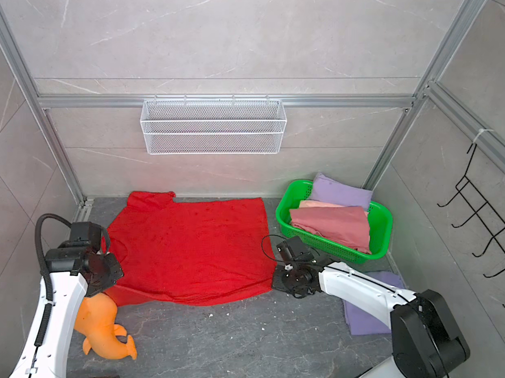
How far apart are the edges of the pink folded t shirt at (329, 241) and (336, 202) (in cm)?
14.9
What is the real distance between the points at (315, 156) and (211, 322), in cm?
70.8
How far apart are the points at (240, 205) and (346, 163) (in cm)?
43.2
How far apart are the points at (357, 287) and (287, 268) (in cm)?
26.8
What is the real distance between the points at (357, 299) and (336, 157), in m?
0.697
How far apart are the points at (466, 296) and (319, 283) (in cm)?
45.2
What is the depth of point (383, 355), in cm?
83.6
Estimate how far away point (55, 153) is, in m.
1.056
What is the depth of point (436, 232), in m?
0.903
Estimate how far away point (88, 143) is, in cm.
107.3
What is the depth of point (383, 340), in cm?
86.7
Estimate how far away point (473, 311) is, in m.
0.767
